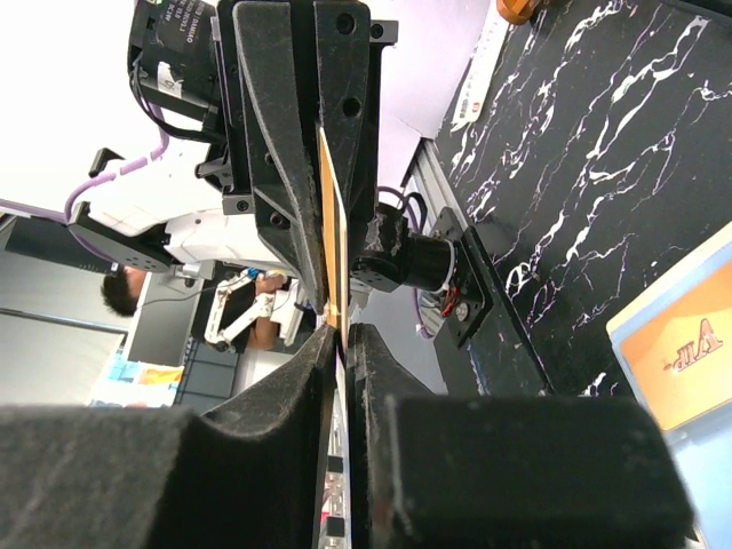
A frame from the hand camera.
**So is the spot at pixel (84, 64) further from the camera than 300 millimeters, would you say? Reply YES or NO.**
YES

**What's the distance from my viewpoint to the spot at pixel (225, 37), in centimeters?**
~18.1 centimeters

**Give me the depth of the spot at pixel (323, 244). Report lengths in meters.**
~0.164 meters

